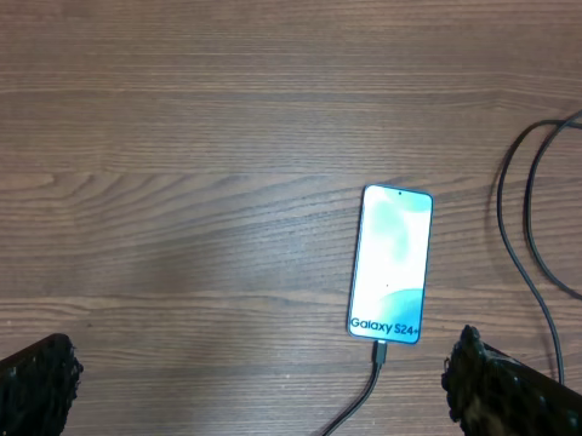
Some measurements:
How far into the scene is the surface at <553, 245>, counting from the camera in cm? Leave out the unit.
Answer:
45.2
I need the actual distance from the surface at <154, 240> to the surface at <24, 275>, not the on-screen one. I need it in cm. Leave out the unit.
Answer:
12.8
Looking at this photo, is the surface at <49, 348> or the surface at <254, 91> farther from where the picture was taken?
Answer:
surface at <254, 91>
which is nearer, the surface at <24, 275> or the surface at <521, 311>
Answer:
surface at <24, 275>
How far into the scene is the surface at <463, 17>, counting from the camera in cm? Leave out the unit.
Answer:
47.3
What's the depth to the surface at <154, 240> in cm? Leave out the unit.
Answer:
38.7
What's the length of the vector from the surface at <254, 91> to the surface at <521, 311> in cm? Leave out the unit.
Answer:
37.4
